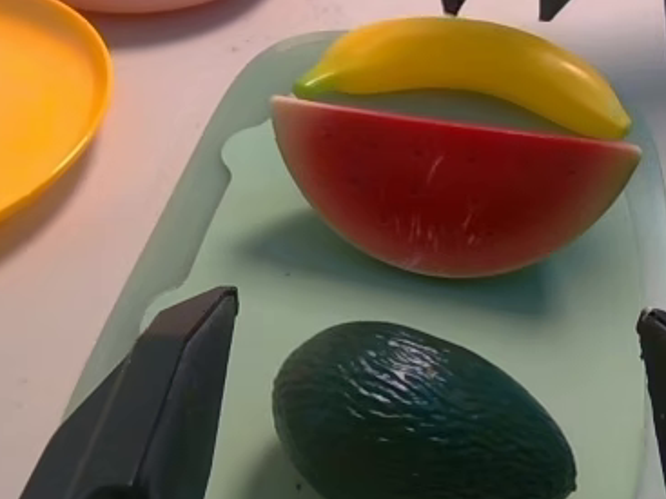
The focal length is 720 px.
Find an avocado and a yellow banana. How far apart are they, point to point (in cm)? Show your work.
Avocado: pixel (401, 427), depth ≈ 16.8 cm
Yellow banana: pixel (498, 60), depth ≈ 34.9 cm
Gap in the image plane ≈ 15.3 cm
Depth gap = 34.9 - 16.8 = 18.1 cm
Straight-line distance = √(gap in the image plane² + depth gap²) = √(15.3² + 18.1²) = 23.7 cm
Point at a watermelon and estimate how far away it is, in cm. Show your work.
Pixel: (438, 196)
Edges: (292, 177), (597, 218)
Size in the image = √((597 - 292)² + (218 - 177)²) = 308 px
True size ≈ 10.2 cm
Depth = focal length · true size / size in the image = 720 · 10.2 / 308 = 23.8 cm
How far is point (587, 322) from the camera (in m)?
0.26
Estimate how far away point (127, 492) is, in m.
0.08
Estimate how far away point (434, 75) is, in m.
0.35
